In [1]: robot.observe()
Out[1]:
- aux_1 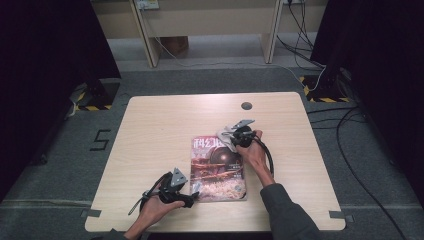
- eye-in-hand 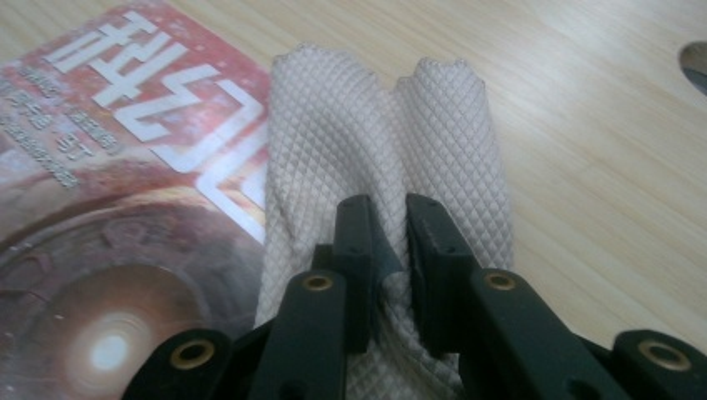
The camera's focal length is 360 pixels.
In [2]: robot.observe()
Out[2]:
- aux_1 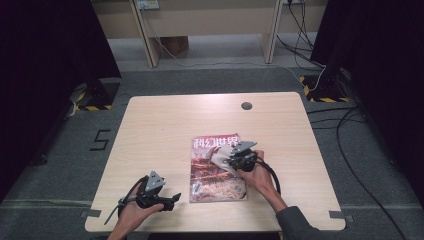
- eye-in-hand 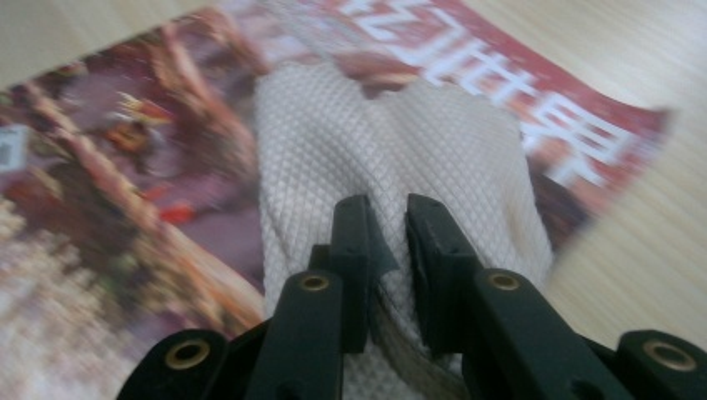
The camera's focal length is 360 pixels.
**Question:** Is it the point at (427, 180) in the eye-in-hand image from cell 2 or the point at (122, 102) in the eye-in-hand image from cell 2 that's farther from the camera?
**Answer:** point at (122, 102) in the eye-in-hand image from cell 2

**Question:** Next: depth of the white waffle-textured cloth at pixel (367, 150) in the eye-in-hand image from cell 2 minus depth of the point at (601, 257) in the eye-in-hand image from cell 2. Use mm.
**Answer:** -31

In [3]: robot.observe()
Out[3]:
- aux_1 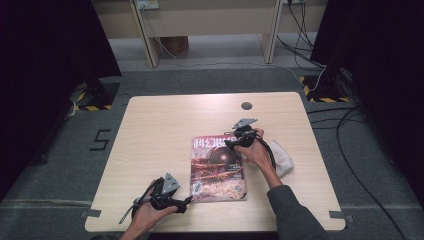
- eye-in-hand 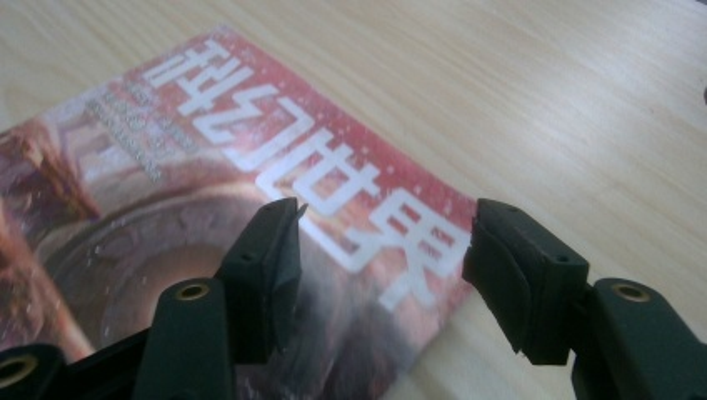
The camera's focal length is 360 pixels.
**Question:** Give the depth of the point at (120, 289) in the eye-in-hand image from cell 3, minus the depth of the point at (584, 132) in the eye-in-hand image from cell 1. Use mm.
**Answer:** -33

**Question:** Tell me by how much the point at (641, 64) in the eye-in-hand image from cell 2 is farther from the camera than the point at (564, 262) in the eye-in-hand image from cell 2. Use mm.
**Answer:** 52

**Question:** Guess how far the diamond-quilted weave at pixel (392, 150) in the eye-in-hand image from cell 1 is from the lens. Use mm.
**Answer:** 108

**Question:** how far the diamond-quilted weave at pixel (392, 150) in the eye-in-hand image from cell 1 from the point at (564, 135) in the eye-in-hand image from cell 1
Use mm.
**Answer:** 93

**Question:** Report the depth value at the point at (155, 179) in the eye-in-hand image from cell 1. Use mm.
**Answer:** 122

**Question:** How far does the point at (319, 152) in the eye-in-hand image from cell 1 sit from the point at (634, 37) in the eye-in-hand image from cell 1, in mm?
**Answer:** 191

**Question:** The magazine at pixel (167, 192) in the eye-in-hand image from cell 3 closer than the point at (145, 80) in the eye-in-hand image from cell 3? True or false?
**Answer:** True.

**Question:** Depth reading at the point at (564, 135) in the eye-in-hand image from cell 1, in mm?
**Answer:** 154

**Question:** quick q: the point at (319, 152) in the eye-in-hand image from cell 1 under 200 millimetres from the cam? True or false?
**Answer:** True.

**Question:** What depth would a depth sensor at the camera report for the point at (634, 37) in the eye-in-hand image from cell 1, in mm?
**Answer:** 188

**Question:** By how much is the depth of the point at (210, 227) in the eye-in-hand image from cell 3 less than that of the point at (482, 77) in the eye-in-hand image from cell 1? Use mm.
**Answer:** 31

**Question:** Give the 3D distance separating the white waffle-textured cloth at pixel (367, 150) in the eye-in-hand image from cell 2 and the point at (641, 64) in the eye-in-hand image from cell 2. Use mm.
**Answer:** 172

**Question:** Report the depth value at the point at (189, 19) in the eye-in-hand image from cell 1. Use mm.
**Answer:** 157

